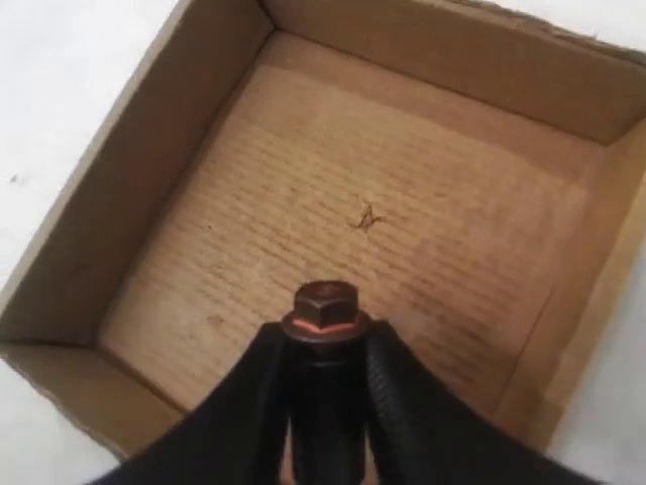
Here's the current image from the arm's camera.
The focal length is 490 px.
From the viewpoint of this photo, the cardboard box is 18 cm away.
